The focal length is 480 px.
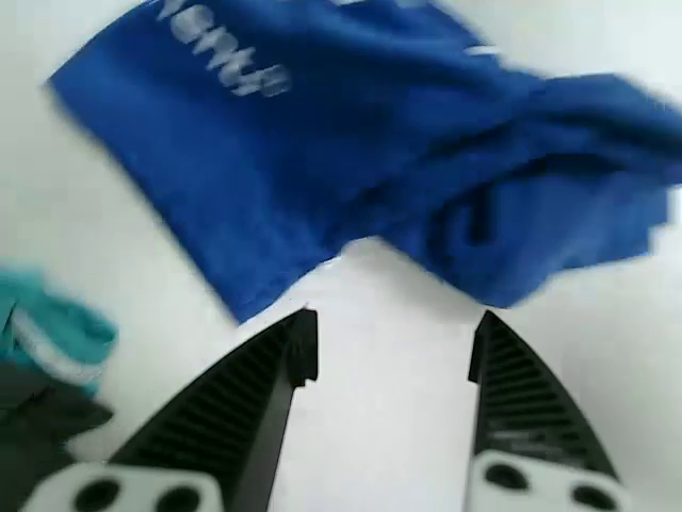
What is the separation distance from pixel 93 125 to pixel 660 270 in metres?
0.283

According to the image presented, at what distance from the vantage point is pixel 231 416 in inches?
3.59

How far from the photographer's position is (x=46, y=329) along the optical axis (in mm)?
254

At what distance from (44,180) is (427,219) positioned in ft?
0.638

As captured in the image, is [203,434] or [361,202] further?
[361,202]

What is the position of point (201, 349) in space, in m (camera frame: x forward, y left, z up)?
(0.261, 0.069, -0.053)

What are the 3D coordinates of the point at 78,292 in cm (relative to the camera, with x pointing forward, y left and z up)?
(25.7, 13.3, -2.2)

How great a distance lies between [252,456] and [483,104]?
0.597 ft

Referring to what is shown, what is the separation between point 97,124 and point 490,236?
0.197 metres

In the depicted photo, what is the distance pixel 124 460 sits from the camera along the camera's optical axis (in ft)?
0.260

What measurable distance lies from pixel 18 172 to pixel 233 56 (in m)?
0.126

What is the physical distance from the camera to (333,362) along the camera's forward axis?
10.12 inches

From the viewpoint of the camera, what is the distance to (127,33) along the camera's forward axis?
0.755ft

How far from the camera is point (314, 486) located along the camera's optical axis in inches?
10.83

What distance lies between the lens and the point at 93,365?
26.3cm

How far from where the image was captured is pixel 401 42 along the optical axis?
8.39 inches

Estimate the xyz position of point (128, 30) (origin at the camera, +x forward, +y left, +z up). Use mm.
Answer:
(230, 95, 104)

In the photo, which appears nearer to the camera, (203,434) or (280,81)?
(203,434)

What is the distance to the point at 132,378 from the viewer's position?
0.874 feet

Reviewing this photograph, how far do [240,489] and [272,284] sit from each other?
174 millimetres

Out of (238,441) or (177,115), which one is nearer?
(238,441)
